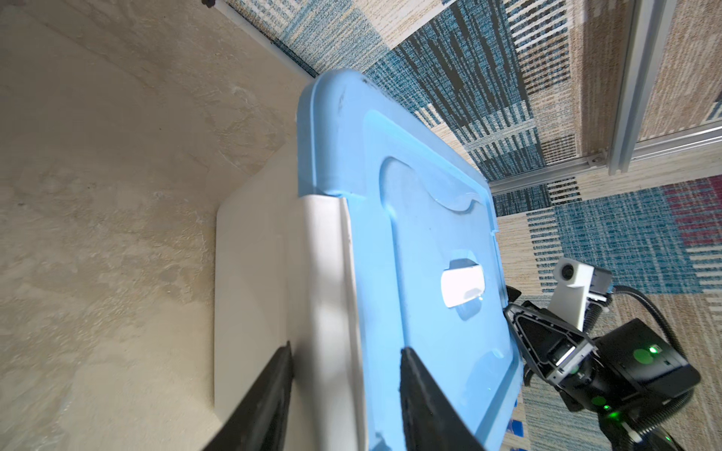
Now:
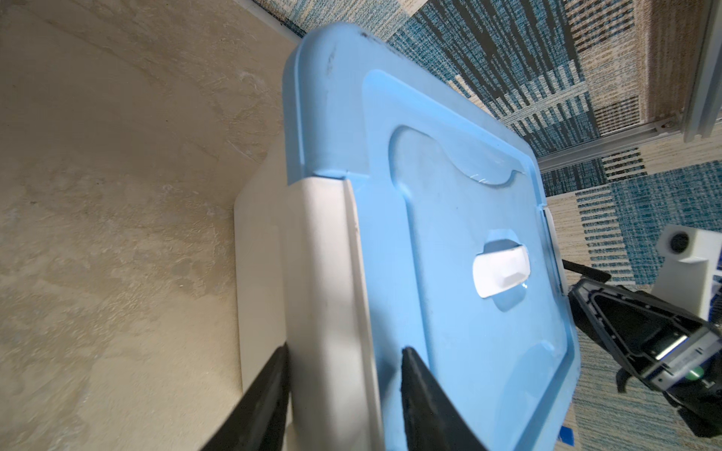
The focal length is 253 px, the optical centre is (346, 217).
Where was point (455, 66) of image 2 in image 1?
[427, 96]
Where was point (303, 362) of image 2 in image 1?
moved
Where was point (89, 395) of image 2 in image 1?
[71, 403]
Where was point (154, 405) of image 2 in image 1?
[136, 413]
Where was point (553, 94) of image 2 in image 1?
[508, 127]
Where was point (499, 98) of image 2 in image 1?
[464, 127]
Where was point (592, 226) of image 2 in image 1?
[539, 243]
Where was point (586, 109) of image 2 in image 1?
[534, 142]
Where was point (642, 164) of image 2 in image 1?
[578, 191]
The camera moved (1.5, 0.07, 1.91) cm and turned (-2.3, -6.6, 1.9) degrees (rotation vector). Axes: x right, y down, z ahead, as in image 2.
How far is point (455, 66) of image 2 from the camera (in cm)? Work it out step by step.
In image 1: (427, 96)
Lens distortion: small, but non-square pixels can throw off triangulation
Depth ≈ 42.8 cm
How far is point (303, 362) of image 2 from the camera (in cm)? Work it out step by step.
In image 1: it moved, so can't triangulate
Depth ≈ 8.1 cm
